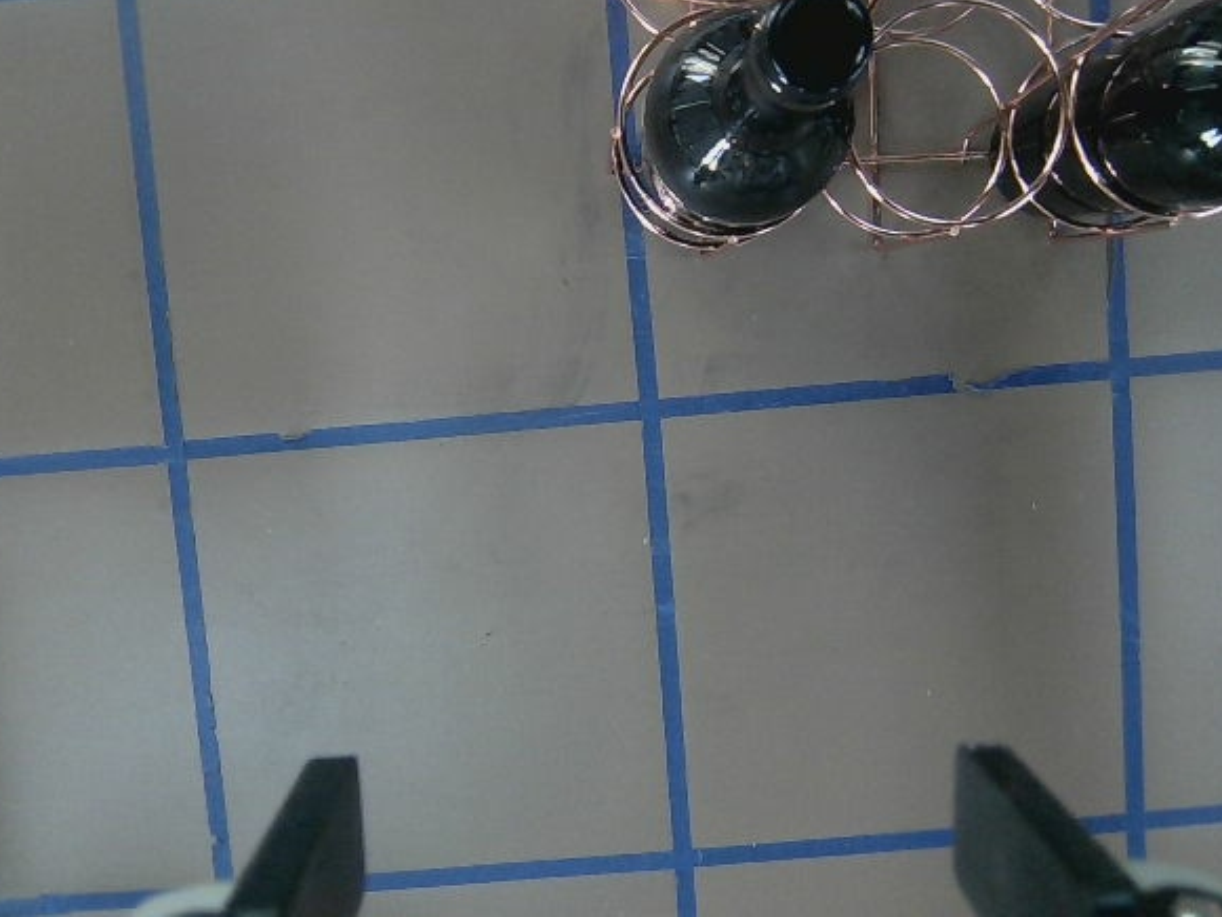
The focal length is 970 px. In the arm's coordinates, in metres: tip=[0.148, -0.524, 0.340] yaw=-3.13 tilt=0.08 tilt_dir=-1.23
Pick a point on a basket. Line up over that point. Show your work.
Basket: at (913, 141)
Going straight down, the gripper lands at: (621, 511)
Offset right in the image ~ 0.146 m
Offset up in the image ~ 0.183 m
Image right, in the arm's axes = (cos(yaw), sin(yaw)) = (cos(-3.13), sin(-3.13)) = (-1.000, -0.012)
Image up, in the arm's axes = (-sin(yaw), cos(yaw)) = (0.012, -1.000)
Move = offset right * image right + offset up * image up = 0.146 * (-1.000, -0.012) + 0.183 * (0.012, -1.000) = (-0.144, -0.185) m
Goal = tip + move = (0.148, -0.524) + (-0.144, -0.185) = (0.004, -0.709) m
Distance to move = sqrt((-0.144)**2 + (-0.185)**2) = 0.234 m
Lined up before moving (within 0.02 m)? 0.234 >= 0.02, so no
